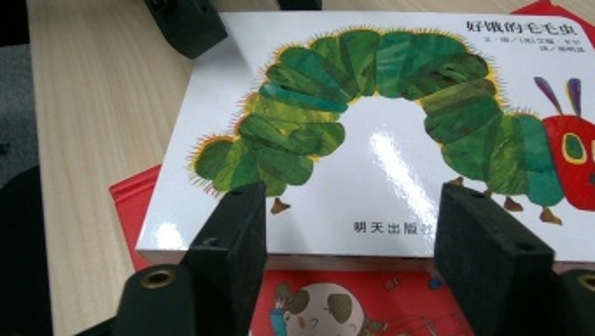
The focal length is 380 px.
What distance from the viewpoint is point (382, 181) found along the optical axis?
0.440 ft

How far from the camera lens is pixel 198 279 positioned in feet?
0.228

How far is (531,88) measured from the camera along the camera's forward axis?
15.4 cm

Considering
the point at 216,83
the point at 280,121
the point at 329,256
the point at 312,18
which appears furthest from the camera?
the point at 312,18

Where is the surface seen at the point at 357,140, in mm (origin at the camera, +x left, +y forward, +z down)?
(-23, 144, -10)

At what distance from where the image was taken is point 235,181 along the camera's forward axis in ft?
0.412

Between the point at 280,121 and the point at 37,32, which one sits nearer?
the point at 280,121

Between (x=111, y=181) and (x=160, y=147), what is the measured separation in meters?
0.025

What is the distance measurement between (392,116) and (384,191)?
35 mm

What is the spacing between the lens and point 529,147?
13.8 cm

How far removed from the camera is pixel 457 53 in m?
0.168

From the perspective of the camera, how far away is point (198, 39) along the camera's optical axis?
0.485 ft

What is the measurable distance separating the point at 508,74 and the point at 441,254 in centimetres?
10.7

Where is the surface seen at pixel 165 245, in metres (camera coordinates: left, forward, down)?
(0.037, 0.107, 0.022)

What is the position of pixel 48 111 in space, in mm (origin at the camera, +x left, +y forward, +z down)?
(127, 200, -29)

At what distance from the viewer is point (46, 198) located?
0.551 ft

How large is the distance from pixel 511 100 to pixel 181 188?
0.132 meters

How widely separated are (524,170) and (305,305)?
3.39 inches

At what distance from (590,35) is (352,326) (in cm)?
19.0

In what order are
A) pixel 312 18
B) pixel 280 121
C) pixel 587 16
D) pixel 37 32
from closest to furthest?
pixel 280 121 → pixel 312 18 → pixel 587 16 → pixel 37 32

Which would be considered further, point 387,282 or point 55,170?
point 55,170

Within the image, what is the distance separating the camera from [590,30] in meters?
0.191

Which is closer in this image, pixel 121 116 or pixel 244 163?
pixel 244 163
